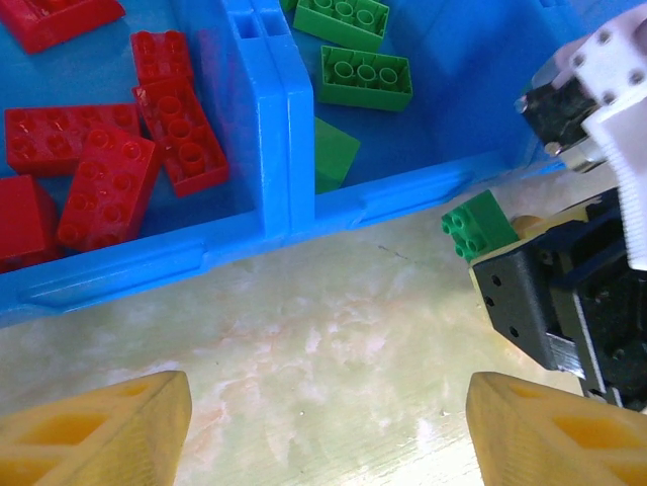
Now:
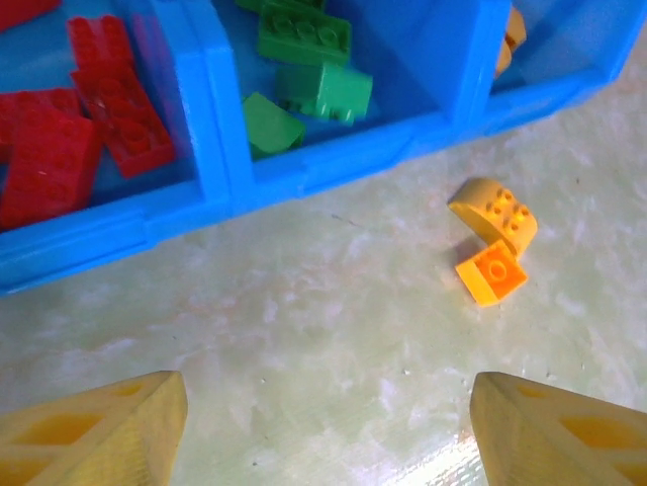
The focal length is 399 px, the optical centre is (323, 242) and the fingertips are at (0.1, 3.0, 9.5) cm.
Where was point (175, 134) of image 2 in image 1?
[232, 156]
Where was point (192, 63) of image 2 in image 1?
[273, 103]
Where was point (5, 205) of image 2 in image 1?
[63, 221]
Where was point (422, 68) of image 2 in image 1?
[483, 106]
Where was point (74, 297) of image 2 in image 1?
[122, 315]
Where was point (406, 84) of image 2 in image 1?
[465, 123]
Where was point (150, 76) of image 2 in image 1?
[210, 95]
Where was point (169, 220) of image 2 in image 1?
[227, 251]
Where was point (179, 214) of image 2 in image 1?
[237, 245]
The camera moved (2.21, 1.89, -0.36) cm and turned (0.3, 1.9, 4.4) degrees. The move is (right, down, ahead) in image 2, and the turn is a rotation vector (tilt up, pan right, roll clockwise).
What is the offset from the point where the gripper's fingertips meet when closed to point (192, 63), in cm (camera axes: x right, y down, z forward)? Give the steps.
In image 1: (273, 103)
Lens distortion: small
Corrected for the turn = (273, 103) rotated by (-0.3, -1.9, -4.4) degrees = (249, 109)
Shift in x = 249 - 192 = 57 px
Pixels from centre = 249 - 323 = -74 px
Depth = (focal length * move right - pixels from centre * move ahead) / shift = (399 * 2.21 - (-74) * (-0.36)) / 57 = (881.79 - 26.64) / 57 = 855.15 / 57 = 15.0 cm
Right of the camera = (x - centre x) * depth / focal length = (192 - 323) * 15.0 / 399 = -4.9 cm
Down from the camera = (y - centre y) * depth / focal length = (63 - 242) * 15.0 / 399 = -6.7 cm
From the fingertips = (right, down, depth) - fingertips = (-4.9, -6.7, 15.0) - (0.1, 3.0, 9.5) = (-5.0, -9.7, 5.5) cm
Between the fingers? no
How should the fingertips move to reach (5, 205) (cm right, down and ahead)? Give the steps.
In image 1: (63, 221)
Lens distortion: small
Corrected for the turn = (63, 221) rotated by (-0.3, -1.9, -4.4) degrees = (43, 244)
Shift in y = 244 - 205 = 39 px
Pixels from centre = 244 - 242 = 2 px
Depth = (focal length * move down - pixels from centre * move ahead) / shift = (399 * 1.89 - 2 * (-0.36)) / 39 = (754.11 - (-0.72)) / 39 = 754.83 / 39 = 19.4 cm
Right of the camera ~ -15.7 cm
Down from the camera ~ -1.9 cm
From the fingertips = (right, down, depth) - fingertips = (-15.7, -1.9, 19.4) - (0.1, 3.0, 9.5) = (-15.8, -4.9, 9.9) cm
Between the fingers? no
